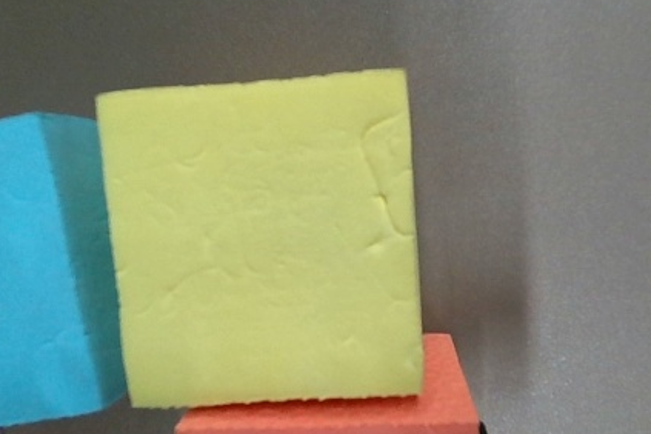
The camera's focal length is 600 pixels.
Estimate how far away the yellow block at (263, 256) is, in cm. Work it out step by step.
Real size: about 6.0 cm
Endpoints: (250, 83), (275, 399)
Size in pixels = sqrt((275 - 250)^2 + (399 - 83)^2) = 317 px
Depth = focal length * real size / size in pixels = 600 * 6.0 / 317 = 11.4 cm
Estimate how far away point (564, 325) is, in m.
0.169
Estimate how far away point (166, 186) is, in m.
0.111
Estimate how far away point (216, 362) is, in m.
0.113
